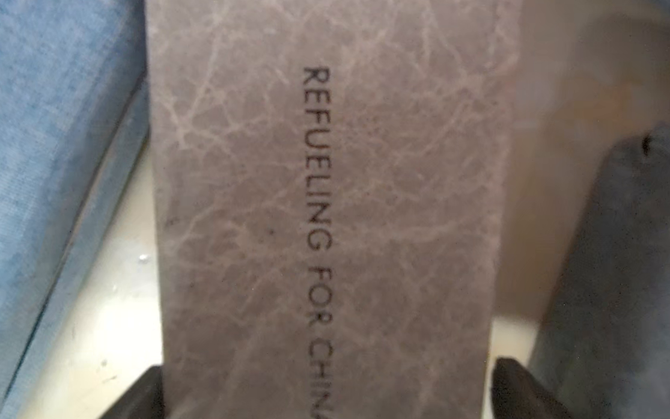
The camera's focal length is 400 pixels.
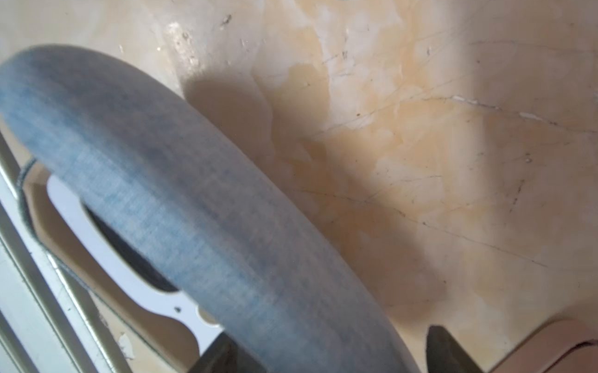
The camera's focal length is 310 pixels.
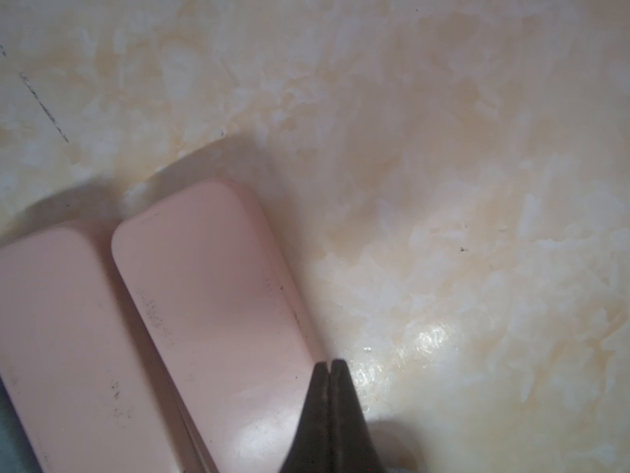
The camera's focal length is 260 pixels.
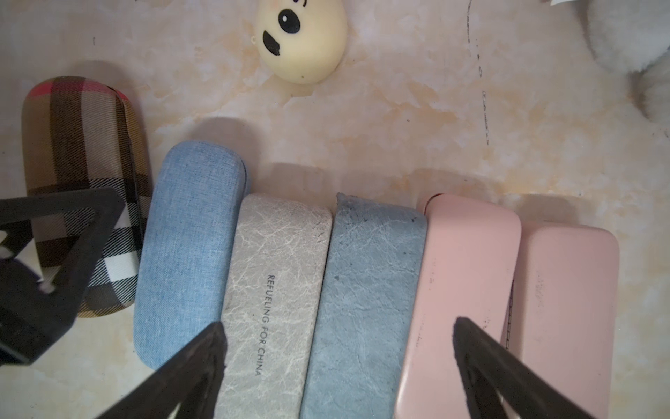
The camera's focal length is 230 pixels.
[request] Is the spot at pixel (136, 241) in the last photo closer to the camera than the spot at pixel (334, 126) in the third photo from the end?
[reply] No
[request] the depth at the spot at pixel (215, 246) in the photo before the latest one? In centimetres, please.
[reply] 13.7
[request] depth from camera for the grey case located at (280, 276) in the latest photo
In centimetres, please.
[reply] 16.8
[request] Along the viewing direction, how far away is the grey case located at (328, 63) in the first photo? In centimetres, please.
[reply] 6.9
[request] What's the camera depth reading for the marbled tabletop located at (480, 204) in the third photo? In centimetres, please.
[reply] 15.3
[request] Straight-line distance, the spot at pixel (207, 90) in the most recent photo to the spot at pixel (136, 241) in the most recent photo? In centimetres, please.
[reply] 12.8
